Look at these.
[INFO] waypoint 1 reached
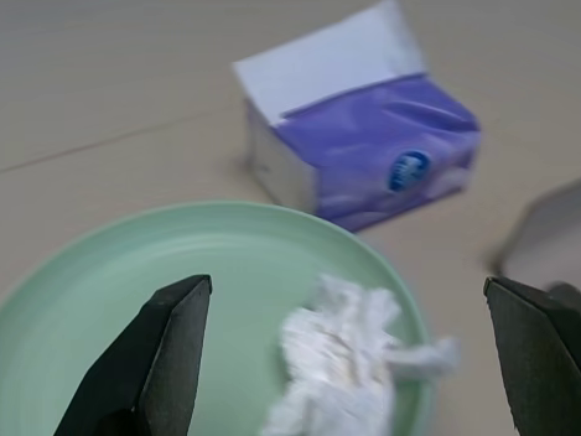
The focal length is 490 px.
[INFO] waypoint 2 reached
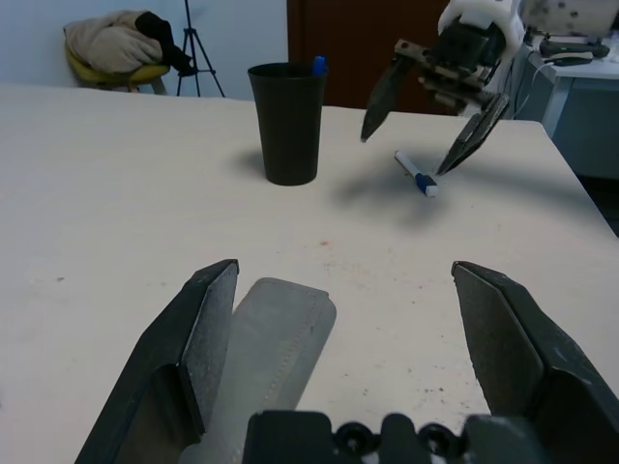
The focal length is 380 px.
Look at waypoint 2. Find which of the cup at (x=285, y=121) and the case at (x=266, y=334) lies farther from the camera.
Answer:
cup
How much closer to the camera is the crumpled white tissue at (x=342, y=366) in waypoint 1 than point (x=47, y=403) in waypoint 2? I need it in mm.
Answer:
28
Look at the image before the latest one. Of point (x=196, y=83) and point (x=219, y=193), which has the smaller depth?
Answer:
point (x=219, y=193)
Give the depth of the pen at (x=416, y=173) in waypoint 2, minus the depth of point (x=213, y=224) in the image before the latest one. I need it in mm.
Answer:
145
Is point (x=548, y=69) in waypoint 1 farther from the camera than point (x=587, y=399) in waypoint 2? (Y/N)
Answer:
Y
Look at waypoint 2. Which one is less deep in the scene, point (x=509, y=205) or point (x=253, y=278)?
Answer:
point (x=253, y=278)
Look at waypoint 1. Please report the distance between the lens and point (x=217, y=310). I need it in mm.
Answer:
243
